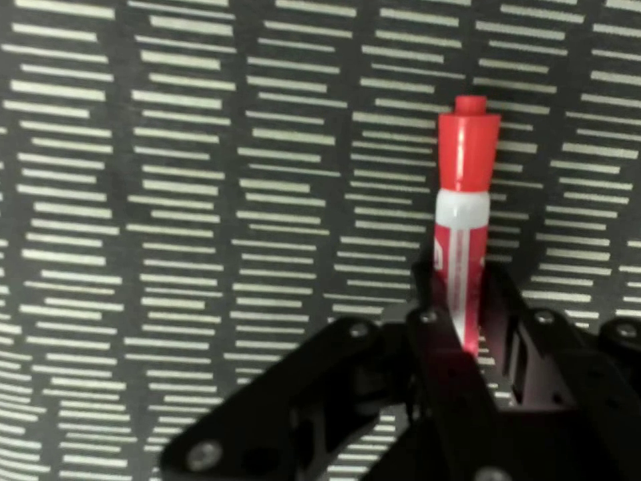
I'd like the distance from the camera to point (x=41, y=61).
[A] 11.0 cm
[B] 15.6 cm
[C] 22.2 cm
B
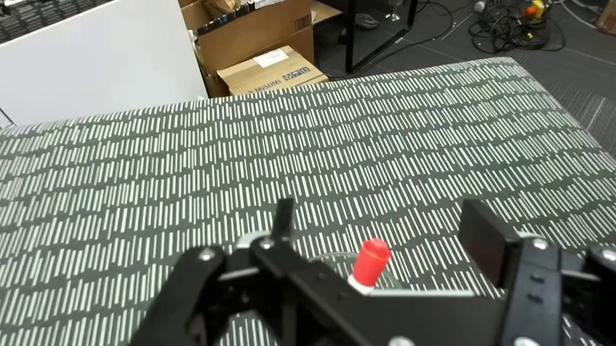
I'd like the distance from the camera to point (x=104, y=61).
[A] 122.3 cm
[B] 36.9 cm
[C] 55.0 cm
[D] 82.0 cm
D
